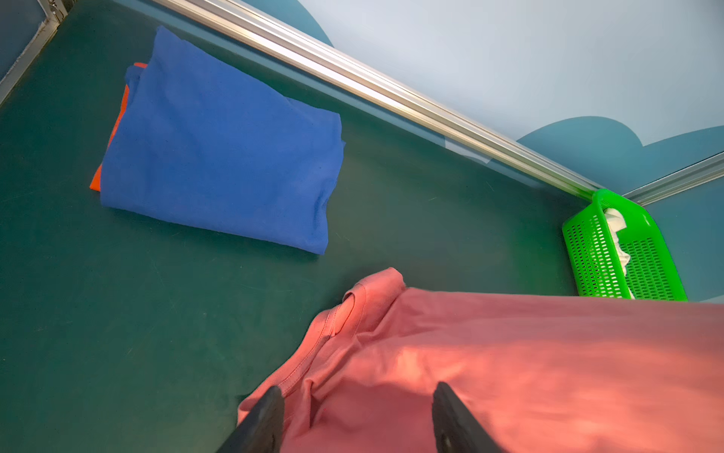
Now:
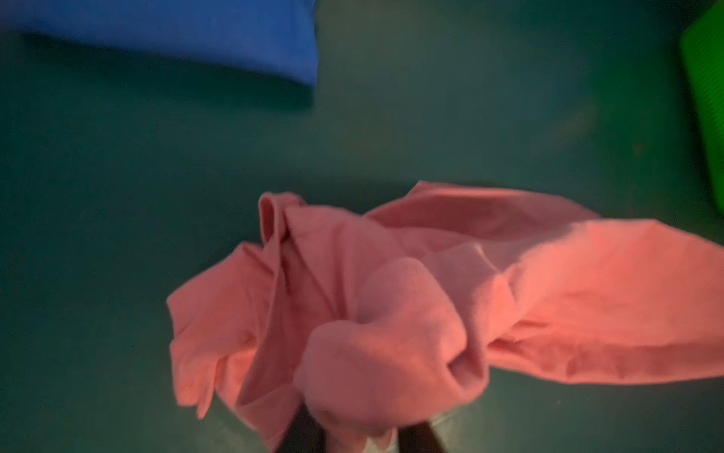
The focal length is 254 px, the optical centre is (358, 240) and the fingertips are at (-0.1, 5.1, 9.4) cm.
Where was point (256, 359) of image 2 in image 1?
out of view
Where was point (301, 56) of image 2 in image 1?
[316, 239]
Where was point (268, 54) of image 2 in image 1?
[295, 237]
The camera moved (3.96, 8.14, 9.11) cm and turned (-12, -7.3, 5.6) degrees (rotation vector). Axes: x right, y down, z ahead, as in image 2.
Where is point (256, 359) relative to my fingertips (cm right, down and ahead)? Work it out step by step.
Same point in image 1: out of view, so can't triangulate
Depth ≈ 15.9 cm
Right of the camera ≈ -6.4 cm
Down from the camera ≈ 6.9 cm
From the fingertips = (right, down, depth) - fingertips = (-6.4, 6.9, 15.9) - (-0.1, 5.1, 9.4) = (-6.3, 1.8, 6.5) cm
Between the fingers? no
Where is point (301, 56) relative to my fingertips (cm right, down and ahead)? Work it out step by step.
Same point in image 1: (316, 239)
Lens distortion: small, but non-square pixels can throw off triangulation
Depth ≈ 22.4 cm
Right of the camera ≈ -5.1 cm
Down from the camera ≈ -15.2 cm
From the fingertips = (right, down, depth) - fingertips = (-5.1, -15.2, 22.4) - (-0.1, 5.1, 9.4) = (-5.0, -20.3, 13.0) cm
Between the fingers? no
